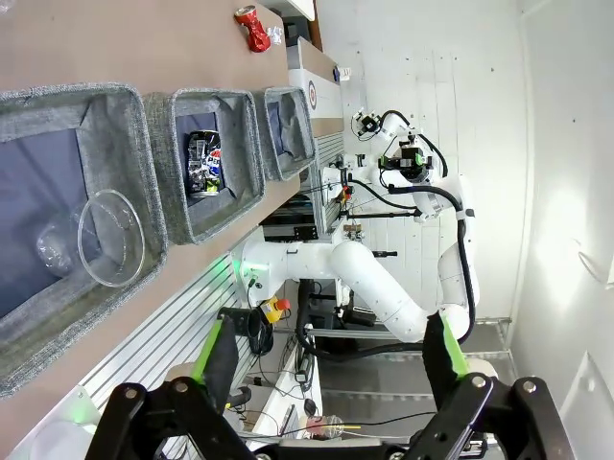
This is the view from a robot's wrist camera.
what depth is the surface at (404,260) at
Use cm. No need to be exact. 407 cm.
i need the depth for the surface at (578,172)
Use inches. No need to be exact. 88 in.
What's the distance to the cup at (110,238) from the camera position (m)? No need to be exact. 0.39 m.
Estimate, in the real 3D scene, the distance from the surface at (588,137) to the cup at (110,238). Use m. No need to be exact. 3.03 m.
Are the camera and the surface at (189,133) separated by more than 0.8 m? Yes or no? No.
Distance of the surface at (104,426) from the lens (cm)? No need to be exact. 8 cm.
